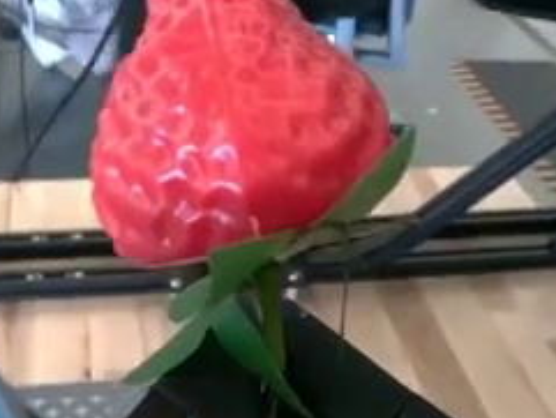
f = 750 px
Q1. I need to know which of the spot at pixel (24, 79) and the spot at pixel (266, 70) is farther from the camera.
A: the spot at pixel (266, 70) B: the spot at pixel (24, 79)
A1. B

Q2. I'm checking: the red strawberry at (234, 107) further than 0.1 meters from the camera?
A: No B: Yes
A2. A

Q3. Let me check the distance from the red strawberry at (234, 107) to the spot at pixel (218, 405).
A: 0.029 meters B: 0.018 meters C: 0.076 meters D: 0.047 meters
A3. A

